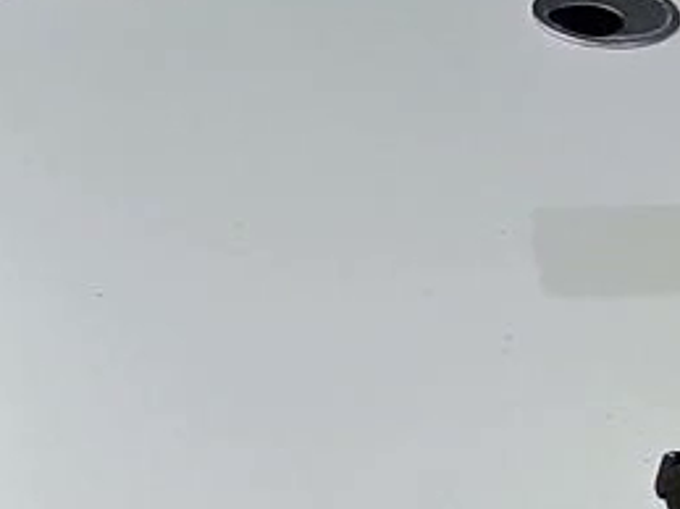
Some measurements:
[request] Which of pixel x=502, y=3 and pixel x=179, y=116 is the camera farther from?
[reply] Pixel x=502, y=3.
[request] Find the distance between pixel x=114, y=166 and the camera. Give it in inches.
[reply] 11.3 inches.
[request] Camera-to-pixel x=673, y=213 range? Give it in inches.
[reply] 10.5 inches.
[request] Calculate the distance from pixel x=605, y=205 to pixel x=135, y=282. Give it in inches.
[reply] 6.0 inches.
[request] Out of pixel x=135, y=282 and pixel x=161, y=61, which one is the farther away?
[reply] Pixel x=161, y=61.
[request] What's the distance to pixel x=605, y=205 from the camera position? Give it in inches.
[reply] 10.6 inches.
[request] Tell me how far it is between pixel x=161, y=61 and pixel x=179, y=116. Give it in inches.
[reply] 1.7 inches.
